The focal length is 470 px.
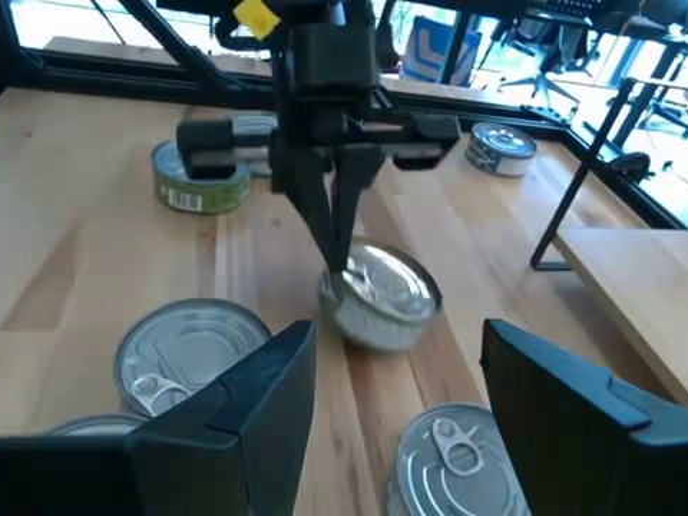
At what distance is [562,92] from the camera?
333.9 cm

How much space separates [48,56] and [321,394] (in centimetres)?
52.9

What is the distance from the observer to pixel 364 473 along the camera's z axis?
257 millimetres

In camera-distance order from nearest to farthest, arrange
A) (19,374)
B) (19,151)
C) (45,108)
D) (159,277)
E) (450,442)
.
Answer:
(450,442), (19,374), (159,277), (19,151), (45,108)

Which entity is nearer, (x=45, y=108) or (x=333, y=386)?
(x=333, y=386)

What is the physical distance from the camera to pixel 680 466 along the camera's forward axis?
0.159ft

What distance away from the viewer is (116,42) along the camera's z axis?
66.2 cm

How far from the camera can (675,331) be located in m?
0.329

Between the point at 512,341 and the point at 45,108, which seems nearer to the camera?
the point at 512,341

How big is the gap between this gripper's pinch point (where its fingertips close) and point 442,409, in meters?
0.171

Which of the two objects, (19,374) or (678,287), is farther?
(678,287)

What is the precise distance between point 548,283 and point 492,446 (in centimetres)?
21.9

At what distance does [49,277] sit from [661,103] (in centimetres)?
436.5

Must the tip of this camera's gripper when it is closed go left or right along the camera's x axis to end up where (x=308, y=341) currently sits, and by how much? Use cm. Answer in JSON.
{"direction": "left", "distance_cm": 2.2}

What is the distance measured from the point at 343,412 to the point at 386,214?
0.227m

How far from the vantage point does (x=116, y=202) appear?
40.1 cm

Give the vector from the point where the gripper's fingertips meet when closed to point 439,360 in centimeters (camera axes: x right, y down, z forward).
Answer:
(5.3, 5.4, 22.1)

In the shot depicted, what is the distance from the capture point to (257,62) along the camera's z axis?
2.148 ft

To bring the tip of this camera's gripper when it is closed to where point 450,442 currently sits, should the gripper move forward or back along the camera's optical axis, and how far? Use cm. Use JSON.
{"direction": "forward", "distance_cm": 13.8}

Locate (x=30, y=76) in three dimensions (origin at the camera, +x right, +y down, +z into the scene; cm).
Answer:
(-34.4, -20.0, 52.2)

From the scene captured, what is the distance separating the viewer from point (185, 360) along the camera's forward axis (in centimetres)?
25.9

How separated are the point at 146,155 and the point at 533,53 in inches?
133.68

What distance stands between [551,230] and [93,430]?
372 mm

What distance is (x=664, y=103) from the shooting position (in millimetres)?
3540

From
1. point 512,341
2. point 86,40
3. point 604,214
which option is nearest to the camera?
point 512,341

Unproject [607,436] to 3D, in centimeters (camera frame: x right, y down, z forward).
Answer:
(3.5, 2.4, 6.0)

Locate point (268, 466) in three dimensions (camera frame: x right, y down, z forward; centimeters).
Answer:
(-1.1, 3.1, 6.9)
